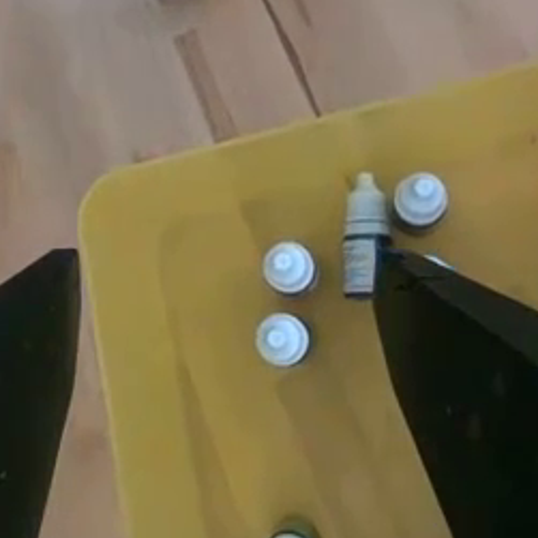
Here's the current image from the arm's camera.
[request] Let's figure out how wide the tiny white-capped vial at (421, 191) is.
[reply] Edge to edge, the tiny white-capped vial at (421, 191) spans 0.018 m.
